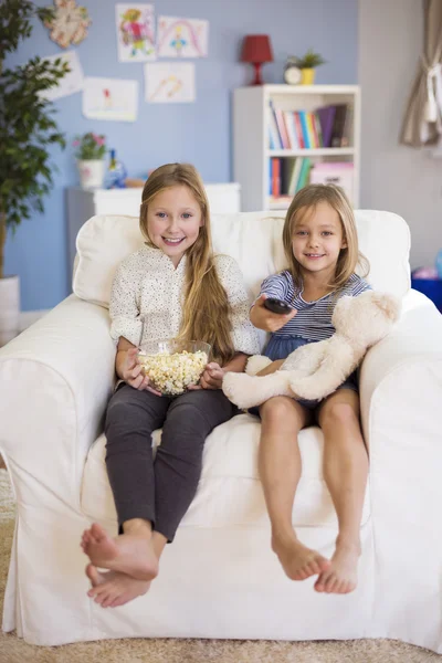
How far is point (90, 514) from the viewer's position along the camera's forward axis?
160cm

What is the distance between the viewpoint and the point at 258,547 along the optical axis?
5.25 feet

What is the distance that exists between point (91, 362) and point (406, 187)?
3.08 meters

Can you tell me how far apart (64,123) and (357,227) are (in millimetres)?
2459

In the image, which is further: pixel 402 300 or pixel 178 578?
pixel 402 300

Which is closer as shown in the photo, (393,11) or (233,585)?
(233,585)

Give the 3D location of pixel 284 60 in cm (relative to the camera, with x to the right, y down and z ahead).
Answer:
(34, -147, 449)

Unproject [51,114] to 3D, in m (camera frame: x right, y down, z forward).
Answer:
(-0.84, -1.07, 4.08)

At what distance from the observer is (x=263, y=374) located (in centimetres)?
185

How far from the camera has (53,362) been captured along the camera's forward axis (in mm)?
1578

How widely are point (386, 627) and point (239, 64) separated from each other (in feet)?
11.2

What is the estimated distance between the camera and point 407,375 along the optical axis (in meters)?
1.52

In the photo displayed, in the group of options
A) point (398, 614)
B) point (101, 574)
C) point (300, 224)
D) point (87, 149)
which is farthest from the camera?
point (87, 149)

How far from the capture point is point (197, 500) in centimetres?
156

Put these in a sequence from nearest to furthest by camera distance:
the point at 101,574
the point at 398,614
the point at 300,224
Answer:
the point at 101,574 < the point at 398,614 < the point at 300,224

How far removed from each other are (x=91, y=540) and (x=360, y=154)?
3727mm

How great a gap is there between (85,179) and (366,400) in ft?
8.93

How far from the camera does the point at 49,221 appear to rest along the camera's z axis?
4.20 meters

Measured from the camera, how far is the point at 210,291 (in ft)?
6.45

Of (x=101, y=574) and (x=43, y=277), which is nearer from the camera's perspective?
(x=101, y=574)

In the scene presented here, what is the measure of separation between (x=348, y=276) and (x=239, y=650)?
86cm

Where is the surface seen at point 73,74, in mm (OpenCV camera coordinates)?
(-729, -1269, 4086)

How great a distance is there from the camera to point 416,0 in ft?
14.1
